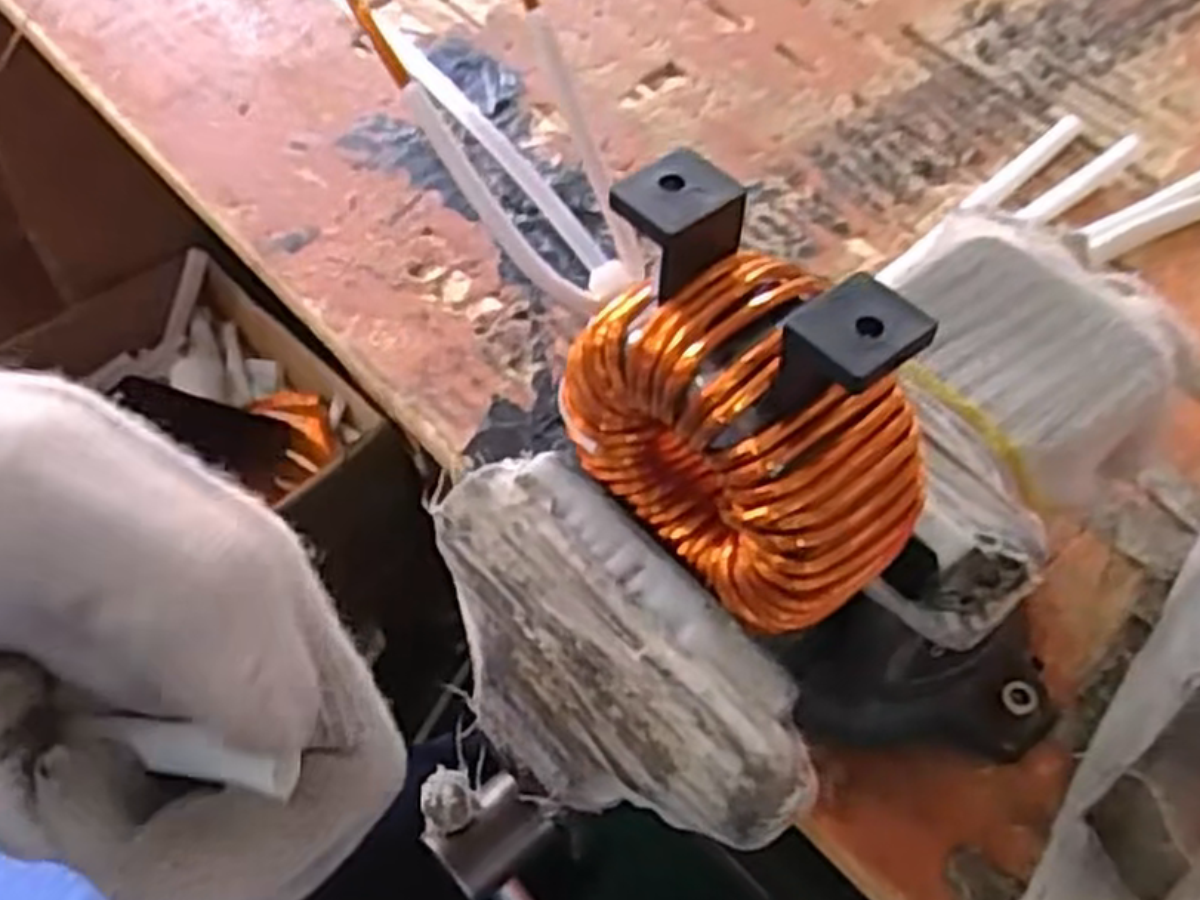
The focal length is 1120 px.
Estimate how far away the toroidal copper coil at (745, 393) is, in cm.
22.5
